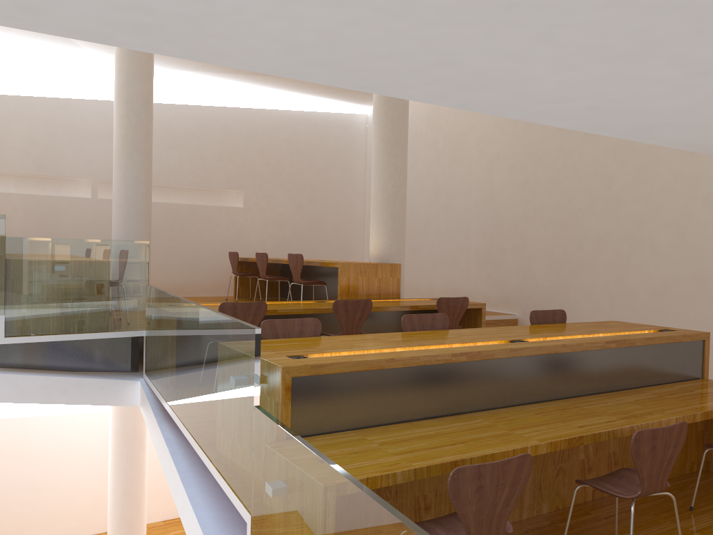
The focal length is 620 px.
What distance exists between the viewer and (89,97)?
8.54 m

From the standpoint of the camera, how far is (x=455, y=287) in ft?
28.5

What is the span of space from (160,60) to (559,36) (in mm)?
8760

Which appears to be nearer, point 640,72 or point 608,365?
point 640,72

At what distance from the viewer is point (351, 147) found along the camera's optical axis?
34.7 feet

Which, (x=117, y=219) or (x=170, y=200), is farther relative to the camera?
(x=170, y=200)

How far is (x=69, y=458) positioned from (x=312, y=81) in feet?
30.3

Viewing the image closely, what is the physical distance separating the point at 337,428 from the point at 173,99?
25.0ft

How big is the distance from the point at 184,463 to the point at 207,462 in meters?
0.68

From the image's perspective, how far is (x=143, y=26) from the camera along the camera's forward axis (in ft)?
1.39

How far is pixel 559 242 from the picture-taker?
23.3ft

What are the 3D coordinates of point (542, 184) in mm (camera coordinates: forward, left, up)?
(7339, -2206, 989)

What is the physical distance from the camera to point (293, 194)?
396 inches

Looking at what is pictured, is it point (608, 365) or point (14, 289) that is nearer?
point (608, 365)

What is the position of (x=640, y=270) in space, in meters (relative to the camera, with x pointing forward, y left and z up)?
(6.22, -2.87, -0.03)

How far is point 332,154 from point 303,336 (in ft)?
23.5

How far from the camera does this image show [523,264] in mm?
7583

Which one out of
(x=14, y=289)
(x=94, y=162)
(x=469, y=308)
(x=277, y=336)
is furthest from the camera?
(x=94, y=162)

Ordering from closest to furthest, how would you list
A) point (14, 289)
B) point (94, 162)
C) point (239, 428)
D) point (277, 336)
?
point (239, 428)
point (277, 336)
point (14, 289)
point (94, 162)

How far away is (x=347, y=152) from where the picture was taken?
10.5 m

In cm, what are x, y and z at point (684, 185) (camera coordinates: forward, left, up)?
(584, -310, 77)

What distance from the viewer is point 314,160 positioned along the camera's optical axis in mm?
10223

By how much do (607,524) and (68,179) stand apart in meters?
7.91
